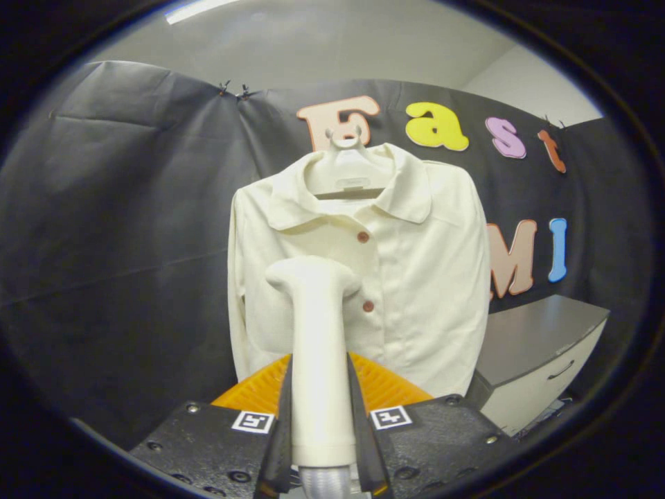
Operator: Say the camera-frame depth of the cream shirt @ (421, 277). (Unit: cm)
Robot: 28 centimeters
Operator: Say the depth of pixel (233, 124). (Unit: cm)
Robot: 58 centimeters
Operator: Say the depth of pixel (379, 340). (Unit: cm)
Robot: 28 centimeters
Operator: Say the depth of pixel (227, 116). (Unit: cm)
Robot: 56 centimeters
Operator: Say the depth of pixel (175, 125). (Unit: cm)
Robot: 41 centimeters
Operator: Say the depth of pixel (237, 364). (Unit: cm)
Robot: 33 centimeters
